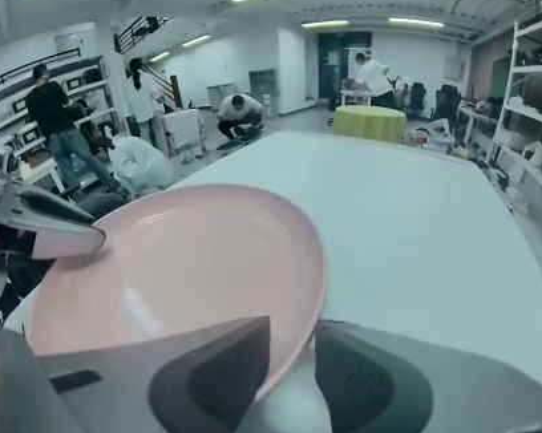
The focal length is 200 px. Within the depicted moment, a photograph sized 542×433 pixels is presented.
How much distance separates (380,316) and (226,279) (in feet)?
0.459

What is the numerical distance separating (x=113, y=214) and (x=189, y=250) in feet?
0.348

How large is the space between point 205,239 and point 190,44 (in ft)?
25.791

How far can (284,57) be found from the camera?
471.3cm

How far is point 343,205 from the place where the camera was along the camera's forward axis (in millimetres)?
282

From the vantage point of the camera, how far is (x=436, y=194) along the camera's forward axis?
0.279m

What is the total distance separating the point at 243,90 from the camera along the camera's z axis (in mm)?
5460

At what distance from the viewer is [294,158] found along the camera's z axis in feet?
1.449

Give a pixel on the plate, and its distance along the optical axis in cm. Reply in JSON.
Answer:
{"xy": [173, 271], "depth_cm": 18.5}

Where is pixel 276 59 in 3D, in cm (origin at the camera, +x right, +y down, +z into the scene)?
(8.0, -424.6, 460.2)

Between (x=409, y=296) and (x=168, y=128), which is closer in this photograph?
(x=409, y=296)

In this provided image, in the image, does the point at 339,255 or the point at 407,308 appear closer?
the point at 407,308

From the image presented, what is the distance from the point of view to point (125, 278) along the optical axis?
17.5 centimetres

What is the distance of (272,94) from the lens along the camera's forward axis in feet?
17.042

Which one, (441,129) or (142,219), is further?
(441,129)

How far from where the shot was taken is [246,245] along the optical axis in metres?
0.193

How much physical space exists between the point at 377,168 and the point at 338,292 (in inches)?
12.18

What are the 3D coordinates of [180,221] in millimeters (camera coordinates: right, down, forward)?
(-108, 5, 228)
